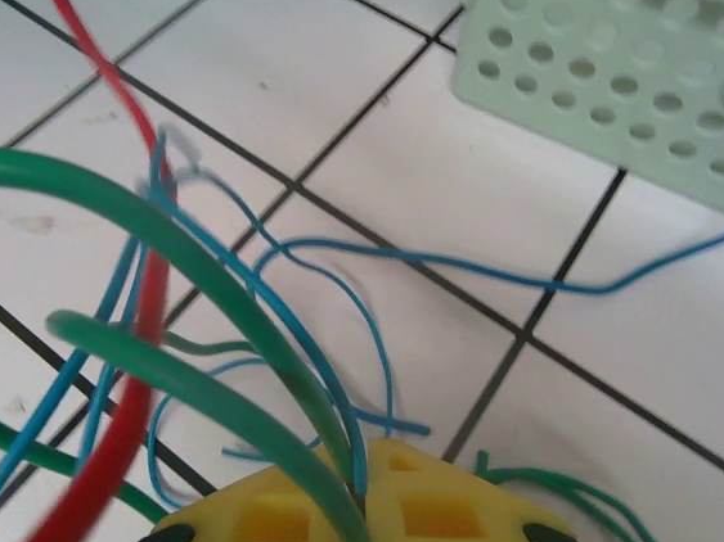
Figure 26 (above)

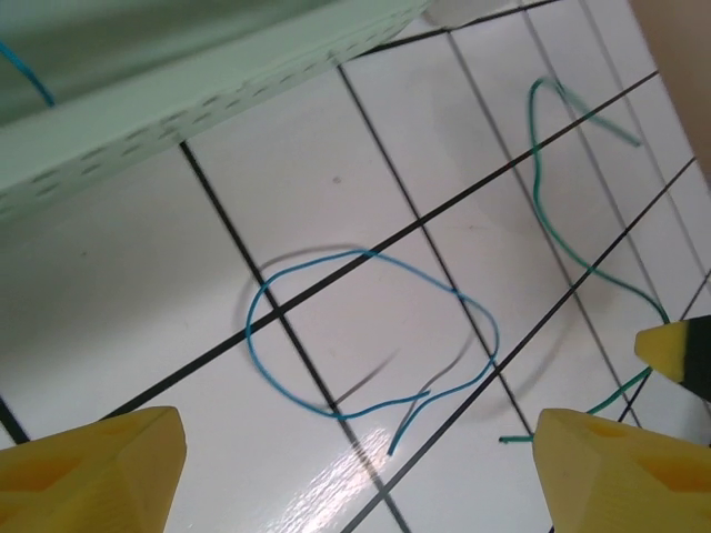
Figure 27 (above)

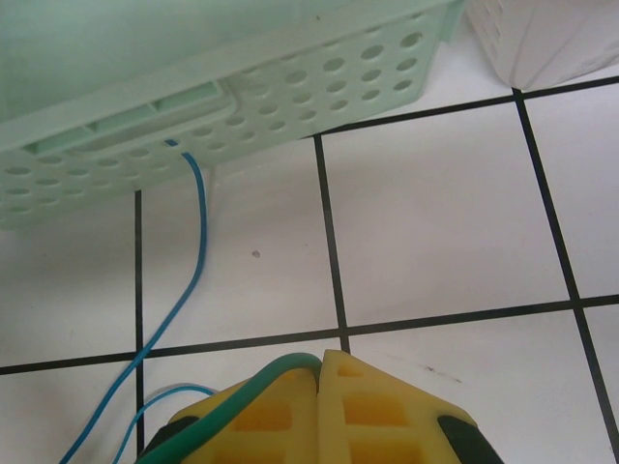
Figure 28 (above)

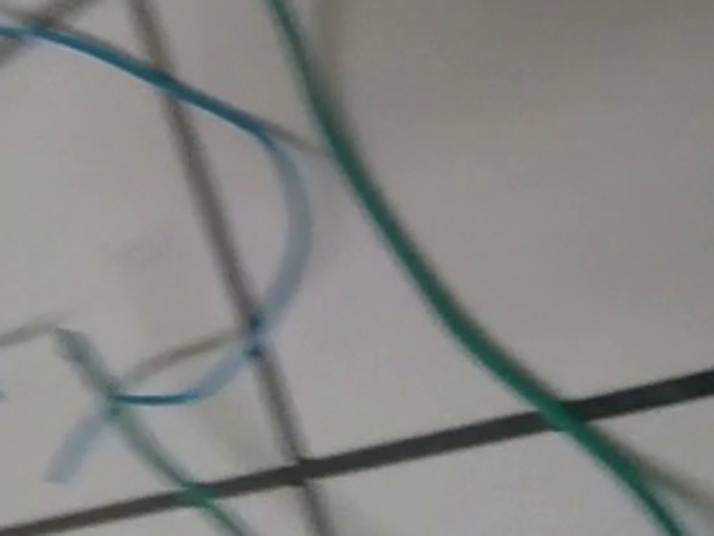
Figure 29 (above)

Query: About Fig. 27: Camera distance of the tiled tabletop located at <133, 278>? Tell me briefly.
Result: It's 169 millimeters away.
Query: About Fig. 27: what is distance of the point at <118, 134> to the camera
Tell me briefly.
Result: The point at <118, 134> sits about 99 millimeters away.
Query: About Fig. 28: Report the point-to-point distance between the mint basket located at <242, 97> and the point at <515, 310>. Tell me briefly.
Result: Somewhere around 143 millimeters.
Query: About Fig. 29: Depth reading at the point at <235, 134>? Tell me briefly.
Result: Around 179 millimeters.
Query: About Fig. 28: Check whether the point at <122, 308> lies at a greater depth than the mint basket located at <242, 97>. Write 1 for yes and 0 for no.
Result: 1
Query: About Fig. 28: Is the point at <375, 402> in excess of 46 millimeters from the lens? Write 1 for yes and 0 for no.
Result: 1
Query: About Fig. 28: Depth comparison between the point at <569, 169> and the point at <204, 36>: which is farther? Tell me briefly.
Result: My answer is the point at <204, 36>.
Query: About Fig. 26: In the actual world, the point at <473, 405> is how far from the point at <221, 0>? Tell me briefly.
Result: Somewhere around 208 millimeters.
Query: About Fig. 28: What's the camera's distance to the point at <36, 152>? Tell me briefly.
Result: Close to 129 millimeters.
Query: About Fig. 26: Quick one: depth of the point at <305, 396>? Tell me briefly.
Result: Depth: 61 millimeters.
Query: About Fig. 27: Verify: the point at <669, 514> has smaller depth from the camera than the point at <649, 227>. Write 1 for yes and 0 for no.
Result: 1
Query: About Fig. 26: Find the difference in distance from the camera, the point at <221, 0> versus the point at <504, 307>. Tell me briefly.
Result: Close to 56 millimeters.
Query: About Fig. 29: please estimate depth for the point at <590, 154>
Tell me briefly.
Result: Depth: 148 millimeters.
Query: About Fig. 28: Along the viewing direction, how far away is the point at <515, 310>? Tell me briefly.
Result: 163 millimeters from the camera.
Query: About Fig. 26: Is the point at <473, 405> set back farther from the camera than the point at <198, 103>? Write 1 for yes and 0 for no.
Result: 0
